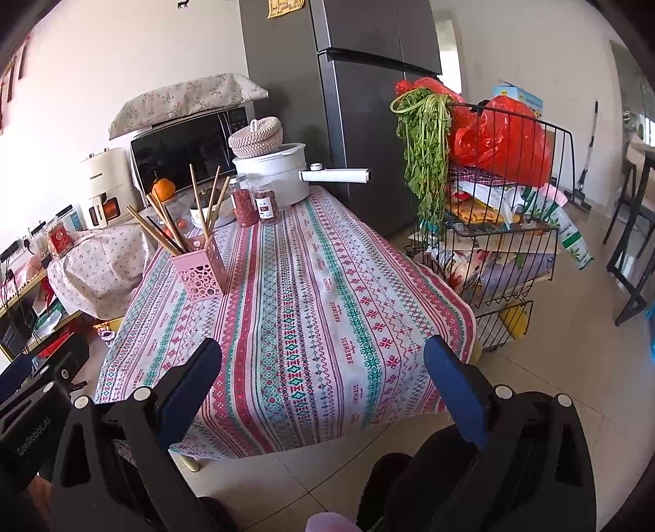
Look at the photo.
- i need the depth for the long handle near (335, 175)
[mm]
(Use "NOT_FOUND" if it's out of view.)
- The distance between the camera and the long handle near (335, 175) comes out to 676mm.
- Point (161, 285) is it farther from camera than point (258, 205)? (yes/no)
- no
